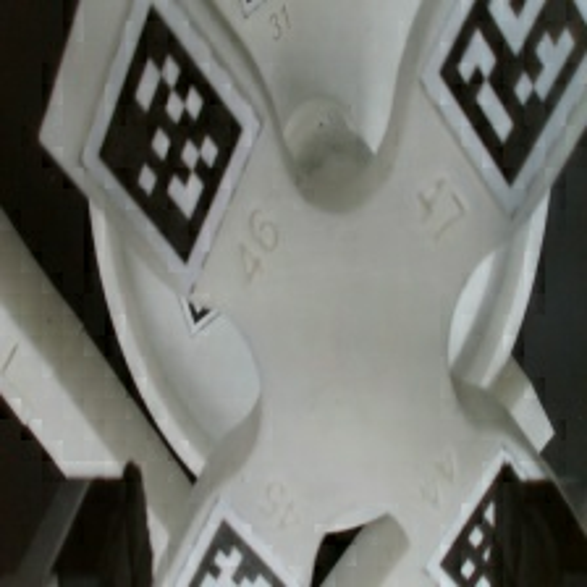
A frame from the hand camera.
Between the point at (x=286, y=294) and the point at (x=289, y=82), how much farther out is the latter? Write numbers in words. one hundred five millimetres
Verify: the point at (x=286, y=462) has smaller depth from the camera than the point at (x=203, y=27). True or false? false
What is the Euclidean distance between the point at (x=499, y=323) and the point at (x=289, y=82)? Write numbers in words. one hundred twenty millimetres
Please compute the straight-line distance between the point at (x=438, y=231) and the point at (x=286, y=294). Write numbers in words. thirty millimetres
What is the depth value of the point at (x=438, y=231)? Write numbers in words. seventy-nine millimetres
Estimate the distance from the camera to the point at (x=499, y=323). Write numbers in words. two hundred two millimetres
